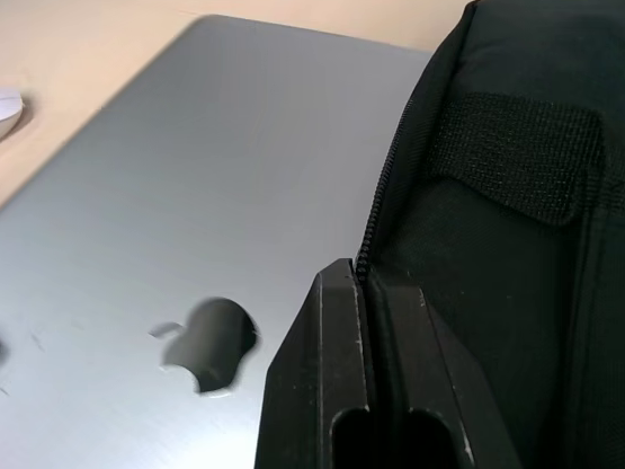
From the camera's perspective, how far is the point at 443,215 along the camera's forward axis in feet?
0.389

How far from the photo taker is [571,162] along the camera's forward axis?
0.120 m

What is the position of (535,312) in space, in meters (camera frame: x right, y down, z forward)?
(0.053, 0.018, 0.103)

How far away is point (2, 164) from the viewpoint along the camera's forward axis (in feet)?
0.947

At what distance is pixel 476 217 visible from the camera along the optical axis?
118mm

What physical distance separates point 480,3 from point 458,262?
0.395ft

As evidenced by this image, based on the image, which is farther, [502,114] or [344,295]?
[502,114]

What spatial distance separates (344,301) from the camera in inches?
2.97

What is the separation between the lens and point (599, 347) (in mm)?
95

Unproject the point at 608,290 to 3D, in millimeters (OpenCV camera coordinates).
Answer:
(69, 13, 101)

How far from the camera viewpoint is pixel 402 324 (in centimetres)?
7.0

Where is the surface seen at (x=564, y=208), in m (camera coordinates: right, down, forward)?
(0.066, -0.007, 0.115)

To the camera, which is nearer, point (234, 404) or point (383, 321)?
point (383, 321)

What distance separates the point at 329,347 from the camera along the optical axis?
0.217 feet

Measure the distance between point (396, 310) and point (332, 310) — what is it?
0.41 inches

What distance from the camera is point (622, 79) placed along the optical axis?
0.442 feet

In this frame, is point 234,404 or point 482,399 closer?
point 482,399

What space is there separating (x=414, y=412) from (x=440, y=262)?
0.197 feet

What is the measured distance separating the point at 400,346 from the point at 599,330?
6.0cm

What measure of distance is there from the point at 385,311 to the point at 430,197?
57 millimetres
